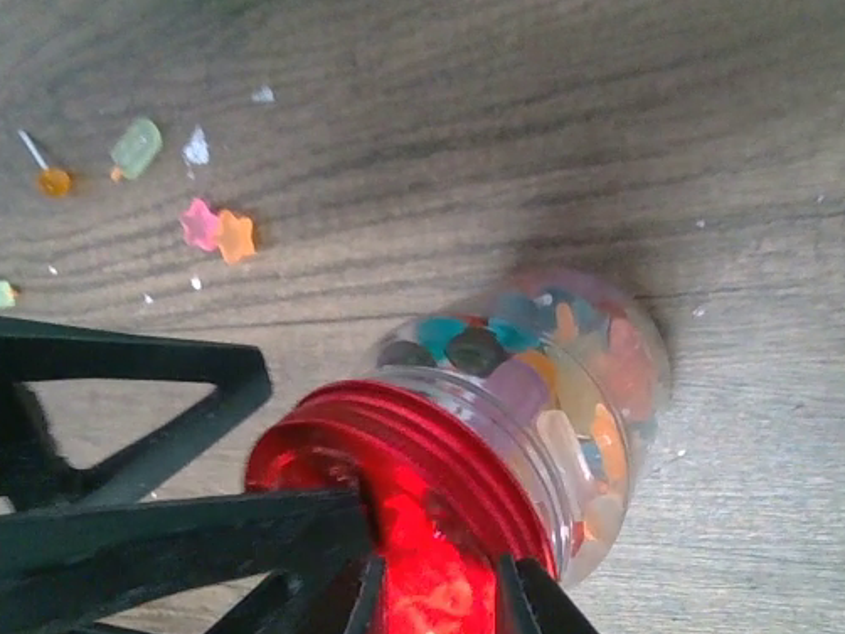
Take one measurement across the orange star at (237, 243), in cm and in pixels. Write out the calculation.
Actual size ≈ 1.9 cm
Edge pixels: (237, 216), (237, 261)
Size in pixels = 261 - 216 = 45 px
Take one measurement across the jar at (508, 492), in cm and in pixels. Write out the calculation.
Actual size ≈ 7.0 cm
Edge pixels: (385, 335), (577, 581)
Size in pixels = √((577 - 385)² + (581 - 335)²) = 312 px
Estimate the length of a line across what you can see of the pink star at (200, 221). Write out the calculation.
Actual size ≈ 2.1 cm
Edge pixels: (200, 199), (200, 248)
Size in pixels = 248 - 199 = 49 px
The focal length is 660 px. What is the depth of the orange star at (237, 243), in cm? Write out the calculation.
Depth = focal length × actual size / size in pixels = 660 × 1.9 / 45 = 27.9 cm
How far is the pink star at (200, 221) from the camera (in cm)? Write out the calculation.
Depth = focal length × actual size / size in pixels = 660 × 2.1 / 49 = 28.3 cm
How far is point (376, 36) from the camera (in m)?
0.234
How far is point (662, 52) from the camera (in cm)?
19.7
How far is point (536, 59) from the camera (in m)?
0.213
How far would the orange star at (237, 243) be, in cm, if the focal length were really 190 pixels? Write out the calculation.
Depth = focal length × actual size / size in pixels = 190 × 1.9 / 45 = 8.0 cm
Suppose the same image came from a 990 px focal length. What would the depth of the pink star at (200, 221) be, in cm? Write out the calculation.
Depth = focal length × actual size / size in pixels = 990 × 2.1 / 49 = 42.4 cm
